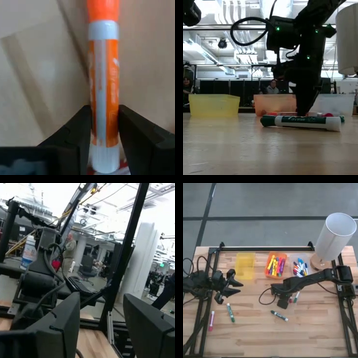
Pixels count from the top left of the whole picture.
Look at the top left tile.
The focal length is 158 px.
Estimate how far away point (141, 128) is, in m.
0.074
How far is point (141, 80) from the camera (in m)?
0.107
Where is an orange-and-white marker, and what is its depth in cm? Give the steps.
Pixel: (103, 87)
Edge pixels: (90, 86), (118, 86)
Apparent span = 118 - 90 = 28 px
Physical span ≈ 1.7 cm
Distance from the camera = focal length * physical span / apparent span = 158 * 1.7 / 28 = 9.6 cm
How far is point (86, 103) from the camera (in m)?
0.109
